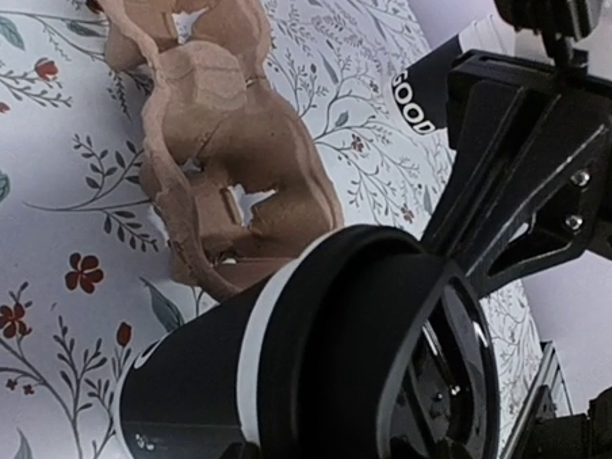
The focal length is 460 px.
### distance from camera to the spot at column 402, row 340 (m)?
about 0.087m

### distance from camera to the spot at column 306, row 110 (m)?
about 0.315m

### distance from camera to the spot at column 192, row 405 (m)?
about 0.112m

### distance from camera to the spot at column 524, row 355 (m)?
about 0.506m

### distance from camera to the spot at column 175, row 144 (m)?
about 0.192m

